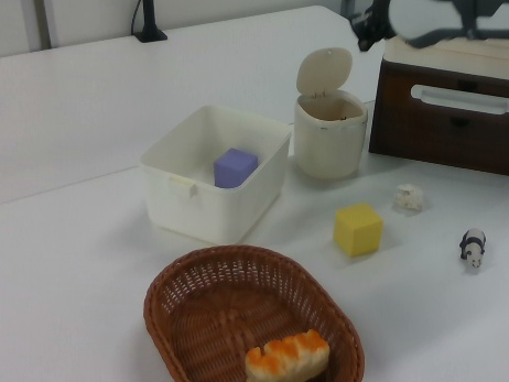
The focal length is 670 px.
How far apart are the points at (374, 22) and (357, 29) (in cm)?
2.9
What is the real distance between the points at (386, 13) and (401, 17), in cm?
18.9
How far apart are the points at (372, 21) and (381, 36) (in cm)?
6.5
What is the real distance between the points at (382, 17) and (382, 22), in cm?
3.2
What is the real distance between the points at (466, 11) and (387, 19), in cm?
27.5
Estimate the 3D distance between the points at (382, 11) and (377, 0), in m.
0.02
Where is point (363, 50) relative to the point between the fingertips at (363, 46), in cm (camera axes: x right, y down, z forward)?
0.0, 0.8, -1.1
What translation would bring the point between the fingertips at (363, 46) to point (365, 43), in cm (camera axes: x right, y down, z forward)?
0.3, -0.1, -2.7
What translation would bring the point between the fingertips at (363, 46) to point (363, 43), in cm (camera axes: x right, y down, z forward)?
-0.1, 0.0, -2.9
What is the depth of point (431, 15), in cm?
85.1
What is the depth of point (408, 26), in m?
0.88
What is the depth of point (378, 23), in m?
1.11
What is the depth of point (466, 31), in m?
0.82
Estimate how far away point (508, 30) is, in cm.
78.0
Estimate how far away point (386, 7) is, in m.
1.05
